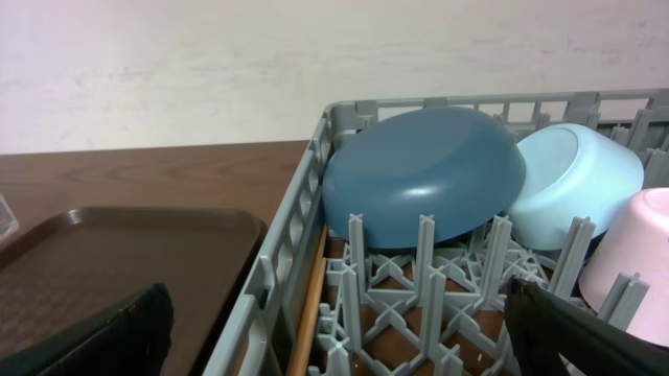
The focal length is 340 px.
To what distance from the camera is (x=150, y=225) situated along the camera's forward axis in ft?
1.427

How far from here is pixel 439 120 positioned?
0.329 m

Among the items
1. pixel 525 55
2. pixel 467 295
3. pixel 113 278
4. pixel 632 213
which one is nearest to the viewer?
pixel 632 213

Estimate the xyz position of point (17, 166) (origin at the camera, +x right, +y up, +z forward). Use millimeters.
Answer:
(-601, 38, 642)

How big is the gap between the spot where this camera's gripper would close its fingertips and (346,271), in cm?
12.0

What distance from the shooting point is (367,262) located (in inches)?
12.24

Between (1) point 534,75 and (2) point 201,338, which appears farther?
(1) point 534,75

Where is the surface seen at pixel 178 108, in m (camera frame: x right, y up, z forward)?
(-0.279, 0.143, 0.615)

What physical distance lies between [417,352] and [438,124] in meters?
0.199

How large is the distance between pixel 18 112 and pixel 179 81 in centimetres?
35.2

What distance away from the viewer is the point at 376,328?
263 mm

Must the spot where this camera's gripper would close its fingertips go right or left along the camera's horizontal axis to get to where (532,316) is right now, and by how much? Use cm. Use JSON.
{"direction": "right", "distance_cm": 4.8}

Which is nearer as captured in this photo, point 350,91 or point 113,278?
point 113,278

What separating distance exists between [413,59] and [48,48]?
24.49 inches

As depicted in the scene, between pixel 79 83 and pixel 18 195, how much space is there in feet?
0.720

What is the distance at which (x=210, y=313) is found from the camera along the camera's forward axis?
0.305 metres

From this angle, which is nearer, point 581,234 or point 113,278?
point 581,234

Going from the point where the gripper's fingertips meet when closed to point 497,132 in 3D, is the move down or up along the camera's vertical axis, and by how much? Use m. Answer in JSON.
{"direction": "up", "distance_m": 0.082}

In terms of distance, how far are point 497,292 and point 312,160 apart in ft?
0.672

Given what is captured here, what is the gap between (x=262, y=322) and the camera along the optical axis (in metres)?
0.199

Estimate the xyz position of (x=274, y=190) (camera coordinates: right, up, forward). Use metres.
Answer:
(-0.081, -0.006, 0.484)

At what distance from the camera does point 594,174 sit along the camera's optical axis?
25.9 cm

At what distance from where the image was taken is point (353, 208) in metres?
0.294

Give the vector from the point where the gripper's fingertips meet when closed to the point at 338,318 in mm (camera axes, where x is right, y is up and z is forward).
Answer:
(6, -72, 180)

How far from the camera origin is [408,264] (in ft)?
1.055

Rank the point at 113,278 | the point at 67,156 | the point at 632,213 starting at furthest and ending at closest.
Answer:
the point at 67,156 > the point at 113,278 > the point at 632,213

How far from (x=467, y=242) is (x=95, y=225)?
0.458 meters
